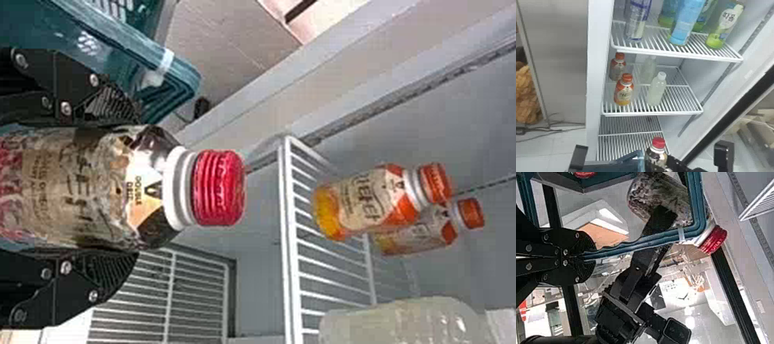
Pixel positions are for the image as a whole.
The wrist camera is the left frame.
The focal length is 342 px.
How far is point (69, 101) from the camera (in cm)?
13.4
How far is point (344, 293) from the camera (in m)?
0.393
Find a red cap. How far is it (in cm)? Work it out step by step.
Pixel: (218, 189)
Edge pixels: (217, 150), (217, 225)
Span in the image = 225 − 150 = 75 px
Actual span ≈ 3.7 cm
Depth = focal length × actual span / span in the image = 342 × 3.7 / 75 = 16.9 cm
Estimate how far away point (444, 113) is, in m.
0.376
